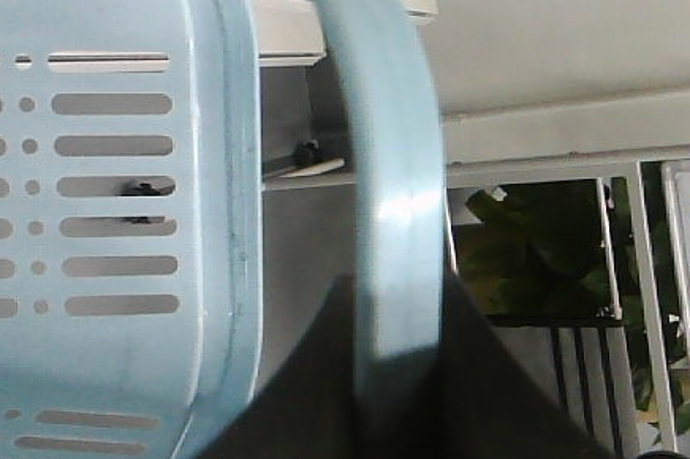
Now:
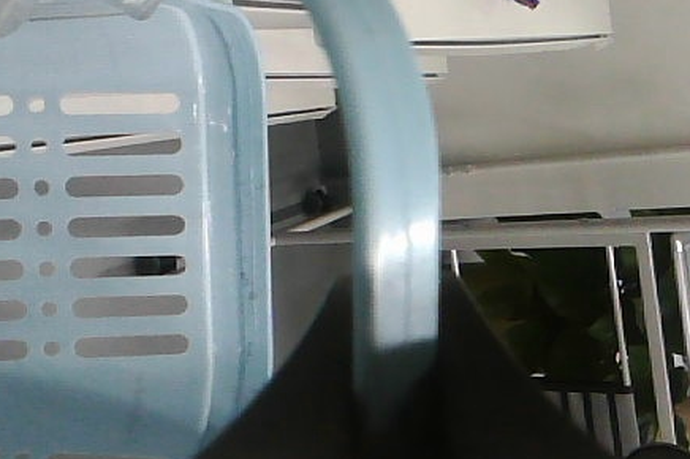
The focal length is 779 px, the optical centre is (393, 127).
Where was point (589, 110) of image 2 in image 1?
[580, 53]
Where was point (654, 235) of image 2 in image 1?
[644, 164]
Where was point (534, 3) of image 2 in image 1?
out of view
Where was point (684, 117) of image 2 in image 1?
[675, 57]
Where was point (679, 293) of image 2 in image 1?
[669, 223]
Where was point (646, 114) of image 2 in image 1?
[637, 55]
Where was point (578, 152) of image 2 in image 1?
[569, 97]
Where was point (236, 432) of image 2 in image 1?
on the gripper
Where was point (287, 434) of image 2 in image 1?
on the gripper
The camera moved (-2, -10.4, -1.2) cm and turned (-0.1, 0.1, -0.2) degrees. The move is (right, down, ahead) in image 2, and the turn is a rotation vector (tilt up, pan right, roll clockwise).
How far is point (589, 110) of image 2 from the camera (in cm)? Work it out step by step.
In image 1: (580, 53)
Lens distortion: small
Without the rotation = (580, 53) rotated by (0.1, -0.1, 0.2) degrees = (579, 52)
Parallax in y = 52 - 110 = -58 px
Pixels from centre = 52 - 127 = -75 px
Depth = (focal length * move down - pixels from centre * move ahead) / parallax = (779 * (-10.4) - (-75) * (-1.2)) / (-58) = (-8101.6 - 90) / (-58) = -8191.6 / (-58) = 141.2 cm
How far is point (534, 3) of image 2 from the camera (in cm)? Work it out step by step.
In image 1: out of view, so can't triangulate
Depth by eye ≈ 80.1 cm
